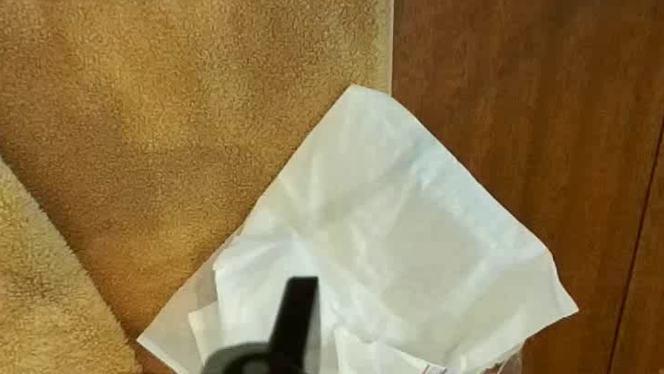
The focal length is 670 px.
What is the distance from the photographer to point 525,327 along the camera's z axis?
1.347ft

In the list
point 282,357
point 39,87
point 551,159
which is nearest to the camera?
point 282,357

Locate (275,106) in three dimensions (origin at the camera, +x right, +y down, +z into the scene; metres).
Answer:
(-0.030, -0.045, 0.377)

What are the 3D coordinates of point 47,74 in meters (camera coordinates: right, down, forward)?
(-0.147, -0.058, 0.362)

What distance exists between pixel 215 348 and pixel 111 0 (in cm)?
20.3

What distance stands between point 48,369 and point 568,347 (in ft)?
1.069

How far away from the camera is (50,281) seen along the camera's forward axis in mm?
389

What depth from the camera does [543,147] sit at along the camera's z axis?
39.9 centimetres

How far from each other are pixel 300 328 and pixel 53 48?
28.3 centimetres

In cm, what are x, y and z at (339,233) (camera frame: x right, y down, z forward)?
(0.5, 2.8, 39.7)

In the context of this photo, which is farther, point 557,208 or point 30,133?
point 557,208

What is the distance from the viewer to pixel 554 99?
392 millimetres

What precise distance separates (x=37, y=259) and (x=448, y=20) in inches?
10.38

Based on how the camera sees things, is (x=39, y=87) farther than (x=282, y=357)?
Yes

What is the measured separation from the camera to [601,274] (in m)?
0.426

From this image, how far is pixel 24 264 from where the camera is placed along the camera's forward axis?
384mm

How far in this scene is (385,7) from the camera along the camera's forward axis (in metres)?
0.368

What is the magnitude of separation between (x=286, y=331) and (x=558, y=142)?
1.018ft

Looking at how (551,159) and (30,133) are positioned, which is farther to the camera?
(551,159)

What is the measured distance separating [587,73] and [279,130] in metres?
0.183

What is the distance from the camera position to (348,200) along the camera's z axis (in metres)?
0.393

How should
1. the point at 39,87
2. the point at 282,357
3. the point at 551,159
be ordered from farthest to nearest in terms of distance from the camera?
the point at 551,159 > the point at 39,87 > the point at 282,357

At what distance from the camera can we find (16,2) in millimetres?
352
